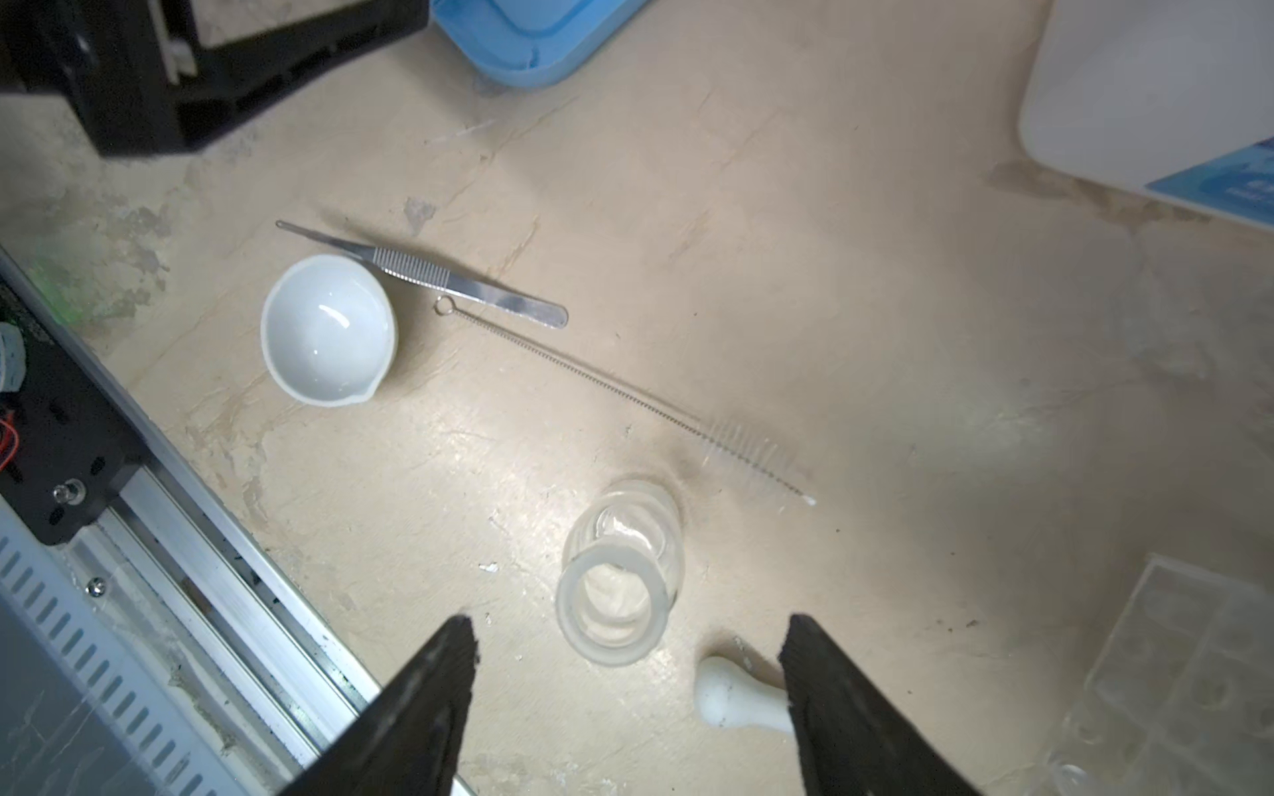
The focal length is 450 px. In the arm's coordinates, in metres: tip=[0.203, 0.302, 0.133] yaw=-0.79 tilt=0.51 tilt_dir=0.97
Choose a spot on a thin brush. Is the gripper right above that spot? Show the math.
Thin brush: at (745, 452)
Where the gripper would land: (640, 576)
Offset right in the picture ~ 0.044 m
Offset up in the picture ~ 0.028 m
Picture right, in the arm's axes = (cos(yaw), sin(yaw)) = (cos(-0.79), sin(-0.79)) = (0.704, -0.710)
Picture up, in the arm's axes = (-sin(yaw), cos(yaw)) = (0.710, 0.704)
Move = offset right * picture right + offset up * picture up = 0.044 * (0.704, -0.710) + 0.028 * (0.710, 0.704) = (0.051, -0.012) m
Target = tip + move = (0.203, 0.302) + (0.051, -0.012) = (0.254, 0.290) m
Distance to move = sqrt(0.051**2 + (-0.012)**2) = 0.052 m
Lined up (within 0.02 m)? 0.052 >= 0.02, so no
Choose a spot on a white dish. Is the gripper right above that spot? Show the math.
White dish: at (329, 330)
Where the gripper would land: (640, 576)
Offset right in the picture ~ -0.158 m
Offset up in the picture ~ 0.085 m
Picture right, in the arm's axes = (cos(yaw), sin(yaw)) = (cos(-0.79), sin(-0.79)) = (0.704, -0.710)
Picture up, in the arm's axes = (-sin(yaw), cos(yaw)) = (0.710, 0.704)
Move = offset right * picture right + offset up * picture up = -0.158 * (0.704, -0.710) + 0.085 * (0.710, 0.704) = (-0.051, 0.172) m
Target = tip + move = (0.203, 0.302) + (-0.051, 0.172) = (0.152, 0.474) m
Distance to move = sqrt((-0.051)**2 + 0.172**2) = 0.179 m
Lined up (within 0.02 m)? 0.179 >= 0.02, so no
